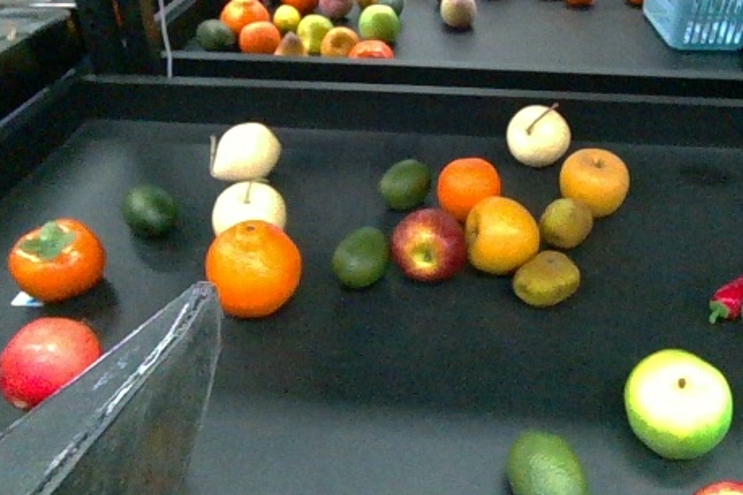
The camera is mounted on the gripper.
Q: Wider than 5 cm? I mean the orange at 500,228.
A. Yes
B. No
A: A.
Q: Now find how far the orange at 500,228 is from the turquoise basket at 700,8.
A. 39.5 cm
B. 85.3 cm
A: B.
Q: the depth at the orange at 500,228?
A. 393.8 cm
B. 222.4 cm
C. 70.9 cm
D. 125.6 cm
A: C.
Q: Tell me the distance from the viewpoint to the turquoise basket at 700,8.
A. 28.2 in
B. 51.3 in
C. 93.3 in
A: B.
